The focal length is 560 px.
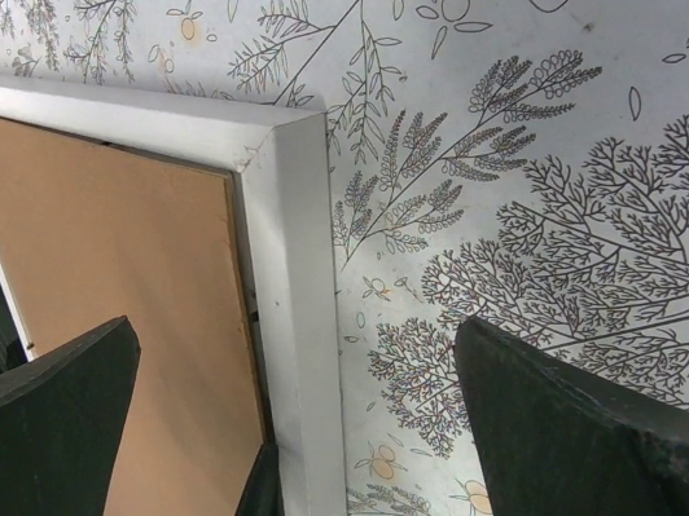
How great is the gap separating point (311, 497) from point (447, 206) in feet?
0.492

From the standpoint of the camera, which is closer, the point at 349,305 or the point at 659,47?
the point at 659,47

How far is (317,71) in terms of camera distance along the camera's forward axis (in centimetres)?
18.6

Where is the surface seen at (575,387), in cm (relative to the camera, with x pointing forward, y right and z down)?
(9.6, 3.8, 2.1)

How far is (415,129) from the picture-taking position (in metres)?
0.172

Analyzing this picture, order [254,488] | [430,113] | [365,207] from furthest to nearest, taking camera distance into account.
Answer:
[254,488] → [365,207] → [430,113]

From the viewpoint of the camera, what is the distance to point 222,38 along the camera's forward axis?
208 millimetres

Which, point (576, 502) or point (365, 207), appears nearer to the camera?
point (576, 502)

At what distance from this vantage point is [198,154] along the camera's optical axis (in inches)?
8.03

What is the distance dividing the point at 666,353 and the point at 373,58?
0.115 m

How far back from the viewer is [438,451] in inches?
8.69

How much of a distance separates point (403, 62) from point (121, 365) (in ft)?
0.376

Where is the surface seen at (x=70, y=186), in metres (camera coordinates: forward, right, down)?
(0.275, -0.140, -0.036)

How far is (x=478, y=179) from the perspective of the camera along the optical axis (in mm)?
165

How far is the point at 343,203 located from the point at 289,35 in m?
0.060

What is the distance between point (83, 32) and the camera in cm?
26.6

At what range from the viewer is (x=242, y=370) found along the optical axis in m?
0.232

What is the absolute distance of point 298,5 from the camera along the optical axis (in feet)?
0.593

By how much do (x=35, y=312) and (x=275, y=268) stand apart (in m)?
0.290

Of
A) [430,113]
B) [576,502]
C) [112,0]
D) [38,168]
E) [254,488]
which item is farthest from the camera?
[38,168]

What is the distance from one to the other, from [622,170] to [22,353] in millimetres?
542

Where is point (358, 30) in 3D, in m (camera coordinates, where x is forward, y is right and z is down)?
(0.171, 0.004, -0.069)

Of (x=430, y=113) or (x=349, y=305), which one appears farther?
(x=349, y=305)
